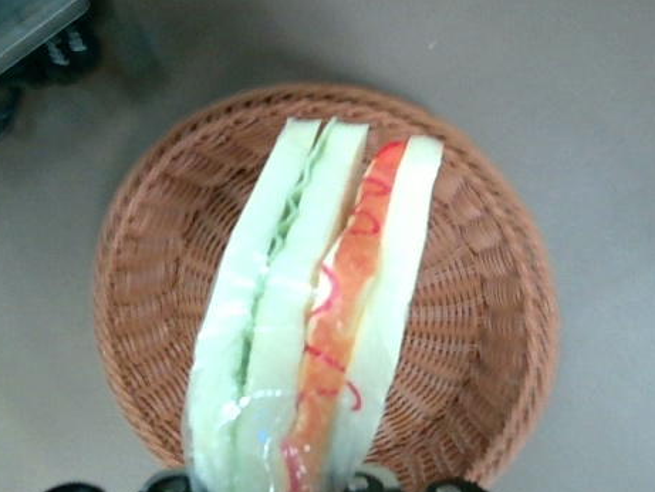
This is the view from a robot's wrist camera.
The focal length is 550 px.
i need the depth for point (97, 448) 42.8cm
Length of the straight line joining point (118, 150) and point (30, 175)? 7.0cm
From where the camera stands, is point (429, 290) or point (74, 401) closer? point (429, 290)
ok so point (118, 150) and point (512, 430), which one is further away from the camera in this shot point (118, 150)
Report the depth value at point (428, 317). 35.7cm
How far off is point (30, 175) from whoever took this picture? 39.8cm
